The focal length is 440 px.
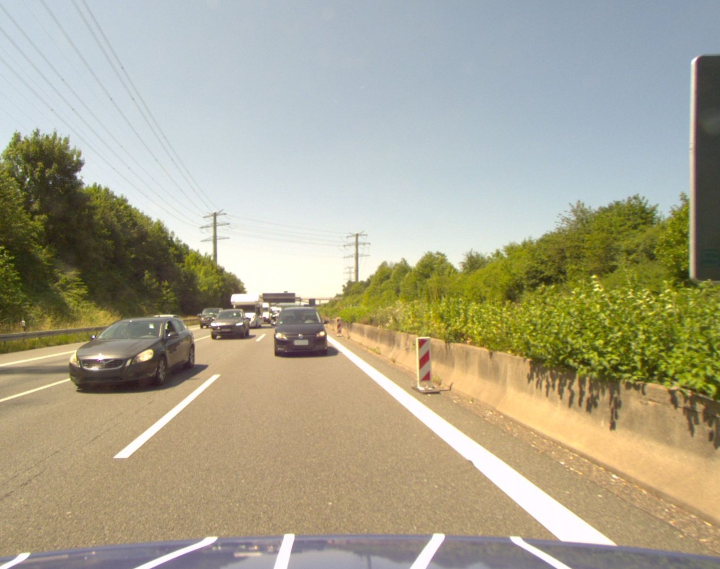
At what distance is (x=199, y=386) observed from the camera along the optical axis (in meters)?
9.26

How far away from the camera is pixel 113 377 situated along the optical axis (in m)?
7.67

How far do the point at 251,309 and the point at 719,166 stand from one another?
3662 cm

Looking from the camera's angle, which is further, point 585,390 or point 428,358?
point 428,358

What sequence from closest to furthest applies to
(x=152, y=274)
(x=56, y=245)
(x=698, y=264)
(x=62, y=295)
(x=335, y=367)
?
(x=698, y=264) < (x=335, y=367) < (x=62, y=295) < (x=56, y=245) < (x=152, y=274)

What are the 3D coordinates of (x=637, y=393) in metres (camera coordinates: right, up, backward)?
(2.35, -0.97, -4.24)

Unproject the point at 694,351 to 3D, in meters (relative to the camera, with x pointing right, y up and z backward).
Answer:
(2.37, -0.51, -3.64)

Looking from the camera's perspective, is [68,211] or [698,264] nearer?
[698,264]

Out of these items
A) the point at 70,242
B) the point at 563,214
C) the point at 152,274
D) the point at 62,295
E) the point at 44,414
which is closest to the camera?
the point at 44,414

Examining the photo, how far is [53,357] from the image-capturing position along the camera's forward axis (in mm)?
15442

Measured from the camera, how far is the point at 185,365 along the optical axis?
10.6 m

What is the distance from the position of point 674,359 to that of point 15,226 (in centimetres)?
3365

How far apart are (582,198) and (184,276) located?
52.3 metres

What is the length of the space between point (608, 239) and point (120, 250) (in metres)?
50.4

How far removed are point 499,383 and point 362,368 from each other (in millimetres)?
5498

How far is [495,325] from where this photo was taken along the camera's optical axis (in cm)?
724

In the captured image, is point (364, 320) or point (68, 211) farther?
point (68, 211)

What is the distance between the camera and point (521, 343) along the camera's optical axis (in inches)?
248

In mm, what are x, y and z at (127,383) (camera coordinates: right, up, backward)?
(-4493, -1887, -7774)

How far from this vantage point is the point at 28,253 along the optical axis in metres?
29.7

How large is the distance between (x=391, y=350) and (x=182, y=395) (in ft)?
22.3

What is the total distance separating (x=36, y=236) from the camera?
106ft

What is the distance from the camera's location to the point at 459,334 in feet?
27.8
